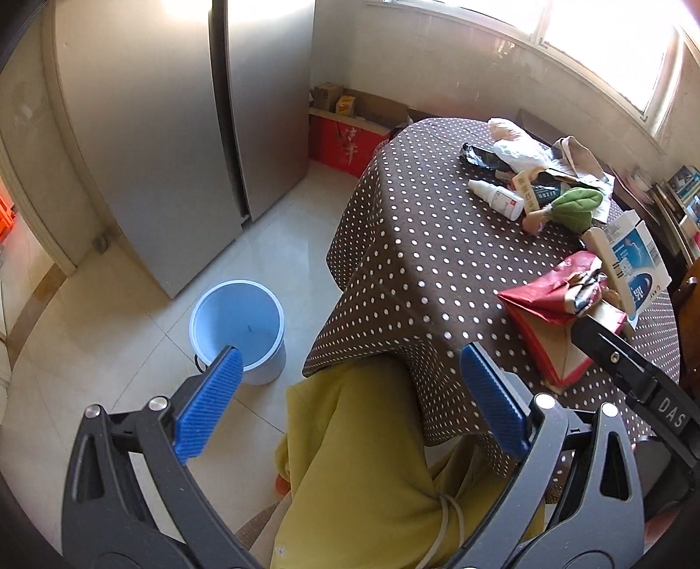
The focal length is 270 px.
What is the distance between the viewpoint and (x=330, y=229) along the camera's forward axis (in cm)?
112.8

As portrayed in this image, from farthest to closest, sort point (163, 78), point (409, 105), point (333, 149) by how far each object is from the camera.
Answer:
point (333, 149) → point (409, 105) → point (163, 78)

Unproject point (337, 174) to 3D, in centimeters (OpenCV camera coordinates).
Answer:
(-7.4, -51.9, 136.4)

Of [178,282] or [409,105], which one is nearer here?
[178,282]

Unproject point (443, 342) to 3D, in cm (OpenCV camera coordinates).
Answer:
(5.8, 4.4, 16.0)

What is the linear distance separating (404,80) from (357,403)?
4.390 ft

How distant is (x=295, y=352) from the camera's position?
814 mm

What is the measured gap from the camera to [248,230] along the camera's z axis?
1070 millimetres

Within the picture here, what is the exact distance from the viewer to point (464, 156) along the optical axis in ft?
0.913

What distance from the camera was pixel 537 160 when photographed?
229 mm

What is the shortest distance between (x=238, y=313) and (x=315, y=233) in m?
0.506

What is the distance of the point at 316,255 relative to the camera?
1.040 m

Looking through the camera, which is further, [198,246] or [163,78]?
[198,246]

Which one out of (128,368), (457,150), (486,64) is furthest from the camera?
(486,64)

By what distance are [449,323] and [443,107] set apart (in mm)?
1274

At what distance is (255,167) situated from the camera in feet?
2.956

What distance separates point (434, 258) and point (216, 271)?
0.941 meters

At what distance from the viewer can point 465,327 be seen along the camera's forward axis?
0.532 ft

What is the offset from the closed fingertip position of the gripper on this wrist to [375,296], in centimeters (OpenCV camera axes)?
(1.9, -1.5, 9.2)

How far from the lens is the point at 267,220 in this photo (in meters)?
1.112

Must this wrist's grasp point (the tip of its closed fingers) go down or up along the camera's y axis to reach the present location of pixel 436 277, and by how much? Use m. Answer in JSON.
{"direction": "up", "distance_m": 0.032}

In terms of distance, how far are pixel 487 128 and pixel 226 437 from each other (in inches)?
38.11

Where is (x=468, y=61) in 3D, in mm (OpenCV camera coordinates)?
(512, -926, 835)

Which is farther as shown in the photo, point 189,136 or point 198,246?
point 198,246

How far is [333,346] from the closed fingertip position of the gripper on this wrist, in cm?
19.9

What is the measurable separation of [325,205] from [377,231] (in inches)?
40.39

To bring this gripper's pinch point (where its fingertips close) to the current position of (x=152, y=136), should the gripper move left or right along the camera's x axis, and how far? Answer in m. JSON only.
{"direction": "left", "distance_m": 0.480}
